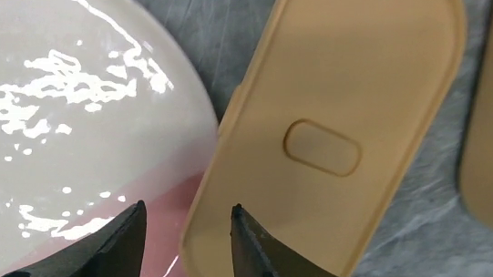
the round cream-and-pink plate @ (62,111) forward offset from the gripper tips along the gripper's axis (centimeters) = 5.0
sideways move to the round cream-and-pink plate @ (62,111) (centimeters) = left: 6.2
